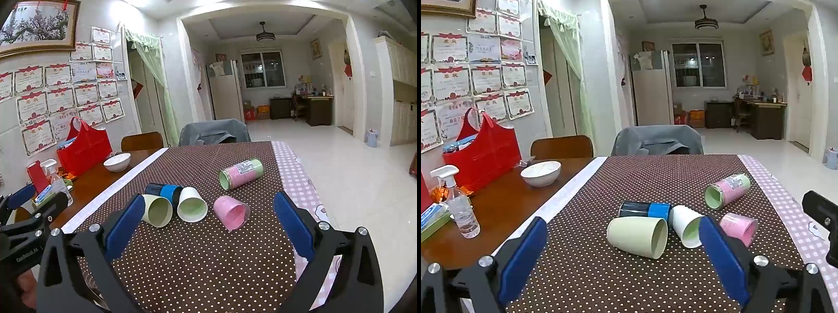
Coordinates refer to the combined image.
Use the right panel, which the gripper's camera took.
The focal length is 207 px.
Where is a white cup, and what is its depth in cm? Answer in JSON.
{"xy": [687, 230], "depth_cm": 37.9}
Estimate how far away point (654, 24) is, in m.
4.08
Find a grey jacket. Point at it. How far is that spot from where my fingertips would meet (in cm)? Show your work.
Where the fingertips would meet: pixel (621, 216), depth ≈ 13.1 cm
Grey jacket: pixel (657, 140), depth ≈ 115.1 cm
Ahead = object depth - fingertip depth = 115.1 - 13.1 = 102.0 cm
Right of the fingertips ≈ 20.0 cm
Down from the fingertips ≈ -15.8 cm
Straight-line distance = √(ahead² + right² + down²) = √(102.0² + 20.0² + (-15.8)²) = 105.1 cm
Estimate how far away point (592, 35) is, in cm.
223.8
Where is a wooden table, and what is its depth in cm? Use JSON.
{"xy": [499, 202], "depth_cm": 64.2}
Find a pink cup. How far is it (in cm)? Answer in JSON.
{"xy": [738, 226], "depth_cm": 33.5}
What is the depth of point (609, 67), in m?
2.36
